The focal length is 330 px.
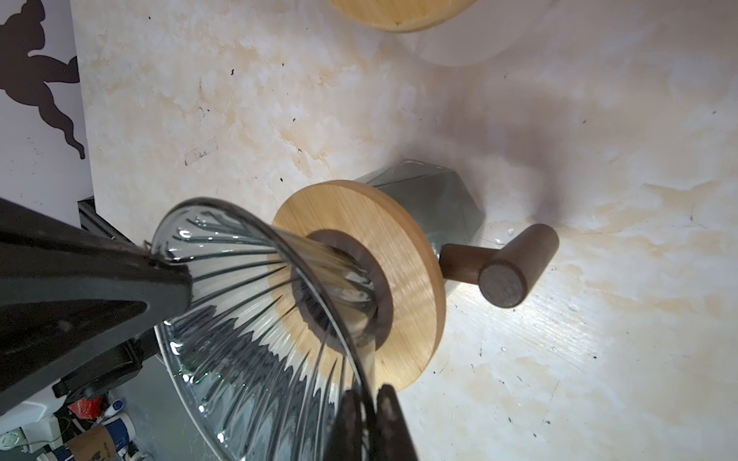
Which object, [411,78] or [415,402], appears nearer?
[411,78]

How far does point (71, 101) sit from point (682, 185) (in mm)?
764

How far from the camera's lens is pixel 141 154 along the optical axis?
43.2 cm

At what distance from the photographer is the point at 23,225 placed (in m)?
0.10

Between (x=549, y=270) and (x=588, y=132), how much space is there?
7.9cm

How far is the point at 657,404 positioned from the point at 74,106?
0.79 m

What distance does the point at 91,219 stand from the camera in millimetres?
572

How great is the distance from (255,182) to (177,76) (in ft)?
0.49

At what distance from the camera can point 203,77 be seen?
13.02 inches

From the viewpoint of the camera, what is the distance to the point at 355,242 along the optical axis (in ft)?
0.47

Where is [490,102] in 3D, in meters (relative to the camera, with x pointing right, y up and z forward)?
(0.075, 0.074, 0.199)

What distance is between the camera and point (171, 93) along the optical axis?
1.200ft

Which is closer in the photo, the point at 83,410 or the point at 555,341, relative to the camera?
the point at 555,341

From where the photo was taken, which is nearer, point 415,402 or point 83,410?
point 415,402

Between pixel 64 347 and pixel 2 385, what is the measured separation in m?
0.02

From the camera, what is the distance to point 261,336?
0.525 feet

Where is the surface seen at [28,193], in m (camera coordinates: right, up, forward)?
(-0.558, 0.057, 0.533)

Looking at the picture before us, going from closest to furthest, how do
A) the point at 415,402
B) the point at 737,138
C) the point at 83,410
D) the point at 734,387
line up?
1. the point at 737,138
2. the point at 734,387
3. the point at 415,402
4. the point at 83,410

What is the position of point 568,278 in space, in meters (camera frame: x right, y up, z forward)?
(0.122, -0.027, 0.202)

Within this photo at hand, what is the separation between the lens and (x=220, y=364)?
0.15 metres

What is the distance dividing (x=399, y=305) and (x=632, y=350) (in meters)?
0.16

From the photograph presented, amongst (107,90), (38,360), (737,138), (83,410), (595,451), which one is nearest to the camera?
(38,360)

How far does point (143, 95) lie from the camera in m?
0.40
